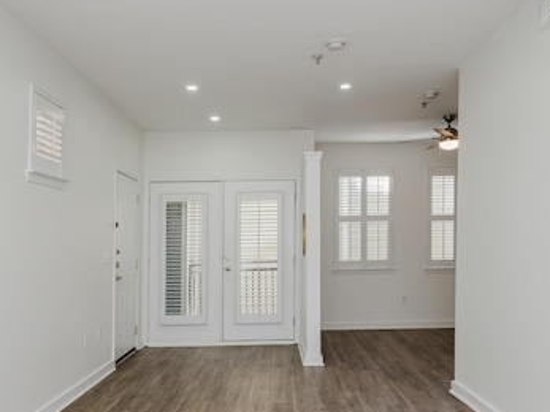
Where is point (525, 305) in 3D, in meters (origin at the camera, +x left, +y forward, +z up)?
(-1.51, 3.08, -0.60)

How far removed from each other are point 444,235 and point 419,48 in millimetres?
4435

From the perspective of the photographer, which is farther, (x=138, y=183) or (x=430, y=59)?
(x=138, y=183)

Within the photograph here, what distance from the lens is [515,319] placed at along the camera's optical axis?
3.20 m

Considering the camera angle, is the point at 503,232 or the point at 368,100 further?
the point at 368,100

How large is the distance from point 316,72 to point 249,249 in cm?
268

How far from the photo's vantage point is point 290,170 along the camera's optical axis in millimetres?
6505

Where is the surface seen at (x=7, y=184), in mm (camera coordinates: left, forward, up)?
(1654, 3229, 125)

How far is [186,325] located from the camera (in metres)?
6.36

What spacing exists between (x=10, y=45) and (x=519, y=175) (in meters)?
3.28

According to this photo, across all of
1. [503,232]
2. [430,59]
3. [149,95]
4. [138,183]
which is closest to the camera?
[503,232]

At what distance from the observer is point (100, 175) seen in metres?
4.91

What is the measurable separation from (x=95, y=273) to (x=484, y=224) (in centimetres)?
333

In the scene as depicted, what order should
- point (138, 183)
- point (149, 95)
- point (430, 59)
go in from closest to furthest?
1. point (430, 59)
2. point (149, 95)
3. point (138, 183)

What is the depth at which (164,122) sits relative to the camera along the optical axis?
6.11 m

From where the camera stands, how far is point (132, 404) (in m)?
3.96

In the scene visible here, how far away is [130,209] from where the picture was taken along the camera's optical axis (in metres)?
5.93

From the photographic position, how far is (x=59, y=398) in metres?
3.82

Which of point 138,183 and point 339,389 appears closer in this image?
point 339,389

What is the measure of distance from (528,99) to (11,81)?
319cm

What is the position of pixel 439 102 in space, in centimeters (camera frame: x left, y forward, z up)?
(-170, 544, 105)

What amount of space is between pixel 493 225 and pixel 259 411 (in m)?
2.17

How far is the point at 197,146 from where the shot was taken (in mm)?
6538
